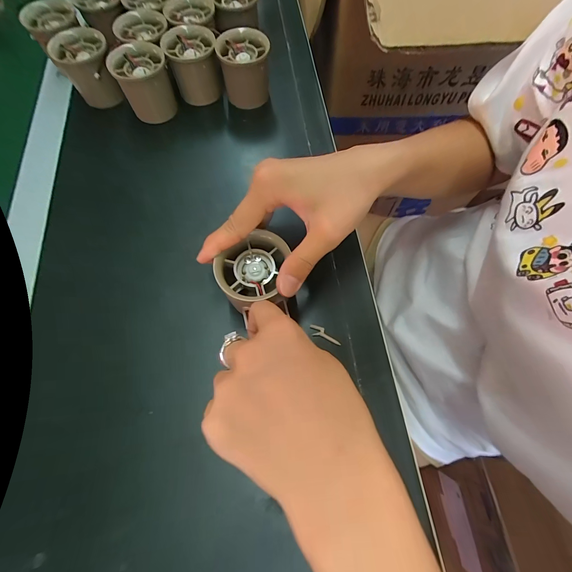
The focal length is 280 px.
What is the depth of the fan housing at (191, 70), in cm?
31.5
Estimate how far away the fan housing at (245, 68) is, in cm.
31.7
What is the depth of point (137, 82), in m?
0.278
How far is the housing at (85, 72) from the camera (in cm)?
30.9
